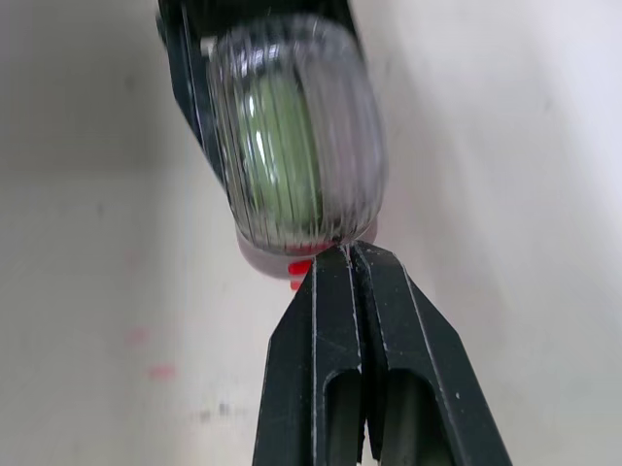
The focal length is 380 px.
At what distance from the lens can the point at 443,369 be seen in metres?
0.059

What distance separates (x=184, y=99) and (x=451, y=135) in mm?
161

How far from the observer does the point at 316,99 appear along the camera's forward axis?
3.73 inches

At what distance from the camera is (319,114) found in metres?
0.095

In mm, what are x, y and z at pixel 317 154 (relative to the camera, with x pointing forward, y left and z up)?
(95, -1, 20)

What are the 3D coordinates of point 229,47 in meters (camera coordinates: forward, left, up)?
(0.103, 0.022, 0.051)

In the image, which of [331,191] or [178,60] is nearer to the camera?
[331,191]

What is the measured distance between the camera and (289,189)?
0.318 feet

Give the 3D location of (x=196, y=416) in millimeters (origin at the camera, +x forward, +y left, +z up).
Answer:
(164, 50, -80)

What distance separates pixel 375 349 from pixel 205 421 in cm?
13.2

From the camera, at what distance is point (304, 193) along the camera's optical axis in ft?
0.318

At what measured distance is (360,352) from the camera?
0.060m

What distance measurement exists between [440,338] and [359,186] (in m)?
0.049

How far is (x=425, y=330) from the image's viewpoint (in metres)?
0.064

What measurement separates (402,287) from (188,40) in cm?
10.7

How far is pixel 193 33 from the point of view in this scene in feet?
0.405

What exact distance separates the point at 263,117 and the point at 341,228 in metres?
0.036

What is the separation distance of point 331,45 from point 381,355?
0.270 ft

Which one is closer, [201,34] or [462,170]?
[201,34]

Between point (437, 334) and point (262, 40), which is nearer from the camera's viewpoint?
point (437, 334)

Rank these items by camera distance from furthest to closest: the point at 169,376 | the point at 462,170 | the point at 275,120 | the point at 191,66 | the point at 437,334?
the point at 462,170, the point at 169,376, the point at 191,66, the point at 275,120, the point at 437,334

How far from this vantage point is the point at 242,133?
0.328ft

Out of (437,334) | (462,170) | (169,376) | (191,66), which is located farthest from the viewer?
(462,170)
